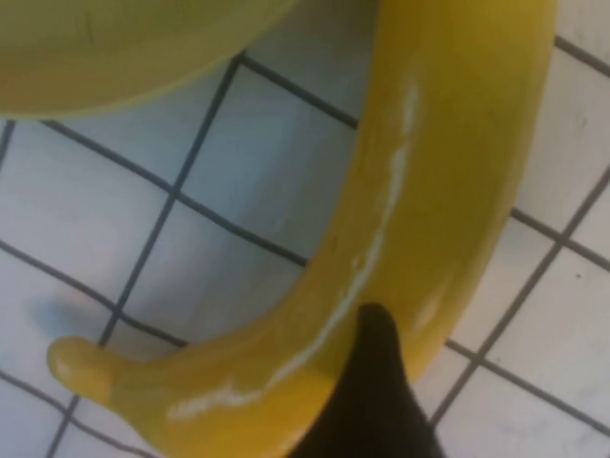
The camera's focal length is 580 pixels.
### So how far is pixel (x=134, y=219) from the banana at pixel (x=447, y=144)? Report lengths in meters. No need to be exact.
Approximately 0.11 m.

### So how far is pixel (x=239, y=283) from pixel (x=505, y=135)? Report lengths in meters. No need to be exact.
Approximately 0.10 m.

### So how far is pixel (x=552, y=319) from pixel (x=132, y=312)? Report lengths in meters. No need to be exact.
Approximately 0.14 m.

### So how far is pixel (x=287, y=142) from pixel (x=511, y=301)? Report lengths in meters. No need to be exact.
Approximately 0.08 m.

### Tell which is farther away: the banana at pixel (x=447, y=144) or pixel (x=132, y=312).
Pixel (x=132, y=312) is further.

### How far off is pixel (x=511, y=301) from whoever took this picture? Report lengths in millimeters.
I'd estimate 180 mm.

